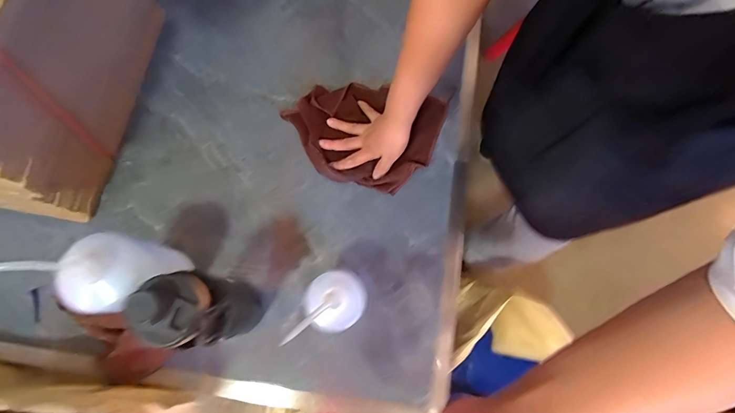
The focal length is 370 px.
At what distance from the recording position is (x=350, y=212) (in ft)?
2.029

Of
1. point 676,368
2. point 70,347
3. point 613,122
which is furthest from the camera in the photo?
point 70,347

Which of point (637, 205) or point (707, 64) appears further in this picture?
point (637, 205)

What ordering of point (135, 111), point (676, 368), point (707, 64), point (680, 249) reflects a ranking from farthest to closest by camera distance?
point (680, 249) → point (135, 111) → point (707, 64) → point (676, 368)

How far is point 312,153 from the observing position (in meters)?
0.617

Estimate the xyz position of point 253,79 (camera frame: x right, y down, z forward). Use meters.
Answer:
(-0.206, -0.230, 0.670)

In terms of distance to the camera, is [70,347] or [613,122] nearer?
[613,122]

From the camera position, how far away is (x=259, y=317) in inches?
21.84

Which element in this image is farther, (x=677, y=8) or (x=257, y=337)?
(x=257, y=337)

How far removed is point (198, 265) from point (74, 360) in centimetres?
22.4

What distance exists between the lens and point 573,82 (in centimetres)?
52.8

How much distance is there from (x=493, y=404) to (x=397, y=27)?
642mm

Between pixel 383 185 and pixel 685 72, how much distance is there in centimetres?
39.3

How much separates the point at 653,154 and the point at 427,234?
317 millimetres

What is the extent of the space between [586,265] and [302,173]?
0.905 meters

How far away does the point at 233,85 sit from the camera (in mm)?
667

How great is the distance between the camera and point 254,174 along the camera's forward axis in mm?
627

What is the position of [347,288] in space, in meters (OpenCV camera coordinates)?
(-0.023, 0.095, 0.431)

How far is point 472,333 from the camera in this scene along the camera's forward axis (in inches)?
24.21

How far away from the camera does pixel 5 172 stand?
46.1cm

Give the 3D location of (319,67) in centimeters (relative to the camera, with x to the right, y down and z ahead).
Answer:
(-8.6, -25.2, 67.4)

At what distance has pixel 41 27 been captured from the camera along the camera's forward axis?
0.460m

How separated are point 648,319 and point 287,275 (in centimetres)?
45.0
